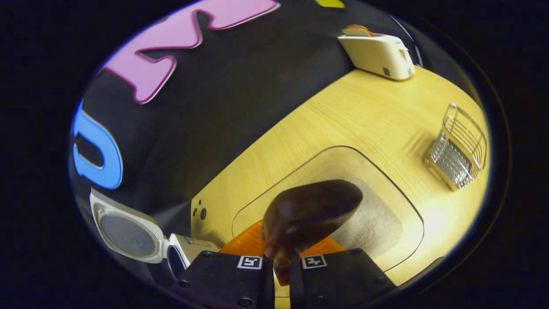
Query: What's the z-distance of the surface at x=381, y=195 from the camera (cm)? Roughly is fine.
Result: About 17 cm.
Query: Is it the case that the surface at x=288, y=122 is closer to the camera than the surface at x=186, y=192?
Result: Yes.
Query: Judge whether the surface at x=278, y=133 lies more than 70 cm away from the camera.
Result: No.
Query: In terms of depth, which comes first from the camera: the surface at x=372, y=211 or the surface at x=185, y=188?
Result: The surface at x=372, y=211.
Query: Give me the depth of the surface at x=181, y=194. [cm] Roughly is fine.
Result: About 47 cm.
